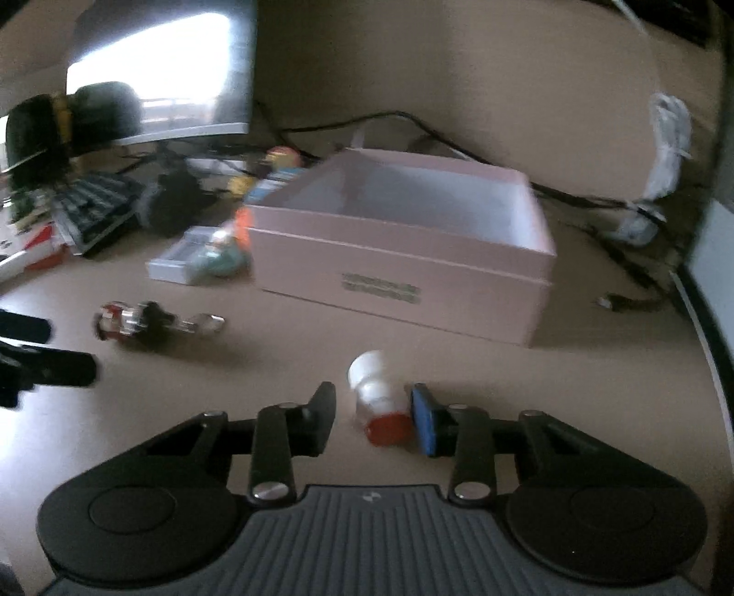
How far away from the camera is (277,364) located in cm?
19.6

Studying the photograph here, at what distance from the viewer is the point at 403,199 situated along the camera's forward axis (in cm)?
36.1

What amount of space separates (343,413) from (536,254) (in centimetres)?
13.5

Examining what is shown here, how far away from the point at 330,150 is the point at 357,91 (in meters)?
0.101

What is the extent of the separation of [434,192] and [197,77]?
0.362 meters

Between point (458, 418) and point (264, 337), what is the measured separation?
155mm

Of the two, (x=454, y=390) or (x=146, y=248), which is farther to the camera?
(x=146, y=248)

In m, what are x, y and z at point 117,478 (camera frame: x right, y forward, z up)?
(-0.051, 0.048, -0.033)

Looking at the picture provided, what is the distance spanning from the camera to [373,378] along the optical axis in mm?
144

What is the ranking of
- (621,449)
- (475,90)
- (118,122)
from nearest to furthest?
1. (621,449)
2. (475,90)
3. (118,122)

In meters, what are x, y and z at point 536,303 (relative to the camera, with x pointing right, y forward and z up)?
(0.097, 0.189, 0.006)

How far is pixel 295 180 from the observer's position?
10.29 inches

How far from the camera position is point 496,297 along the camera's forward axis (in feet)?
0.640

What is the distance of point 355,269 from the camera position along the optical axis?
0.213 meters

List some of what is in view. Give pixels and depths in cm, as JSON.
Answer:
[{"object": "pink box", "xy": [403, 270], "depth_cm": 20.3}, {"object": "small bottle", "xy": [379, 399], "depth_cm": 13.4}]

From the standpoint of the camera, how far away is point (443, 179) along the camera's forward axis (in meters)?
0.339

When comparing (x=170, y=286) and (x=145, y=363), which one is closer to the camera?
(x=145, y=363)

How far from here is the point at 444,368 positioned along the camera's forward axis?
0.645 feet
